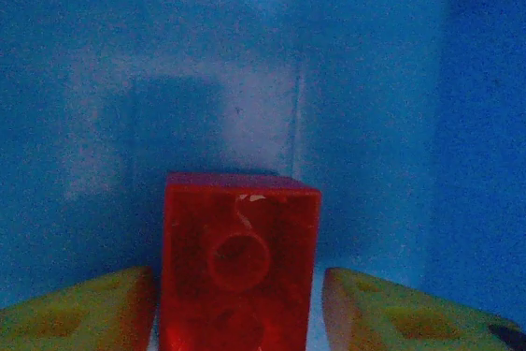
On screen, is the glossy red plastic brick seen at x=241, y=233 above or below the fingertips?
Above
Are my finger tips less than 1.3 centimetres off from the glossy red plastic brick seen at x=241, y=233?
No
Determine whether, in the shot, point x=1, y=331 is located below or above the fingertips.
Below
